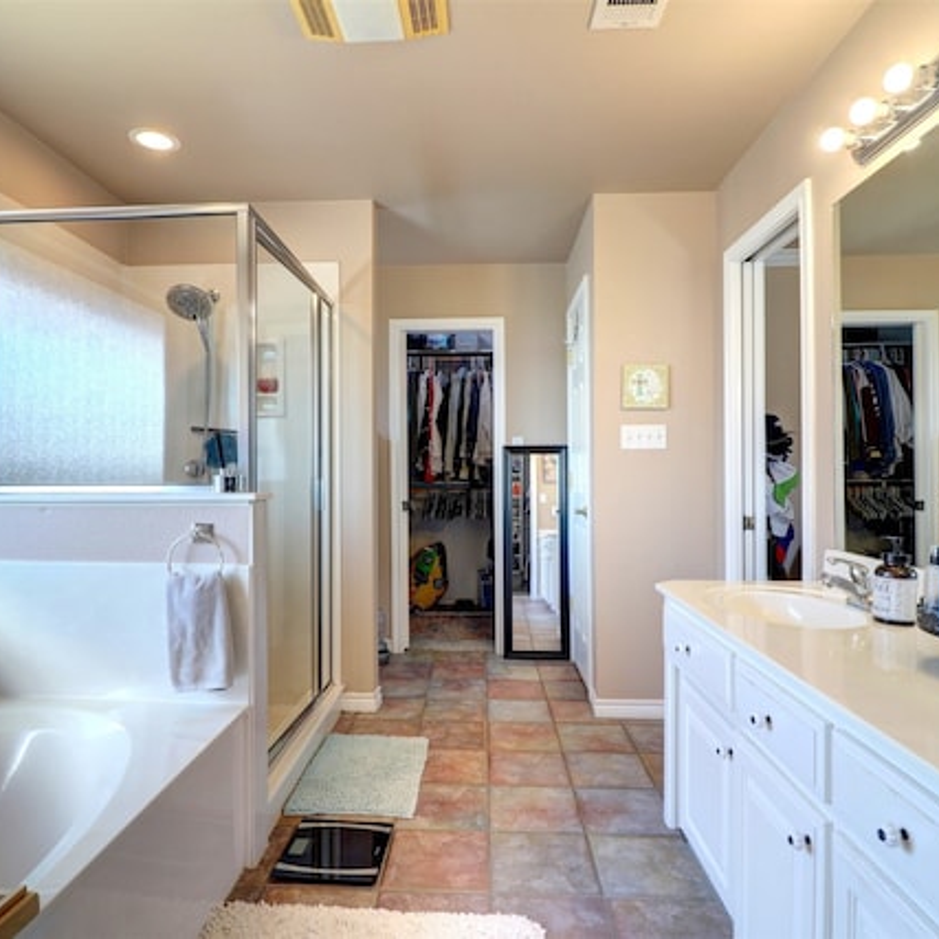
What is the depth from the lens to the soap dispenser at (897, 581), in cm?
134.8
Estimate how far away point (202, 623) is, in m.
1.649
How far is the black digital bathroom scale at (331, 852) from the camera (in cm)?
172.9
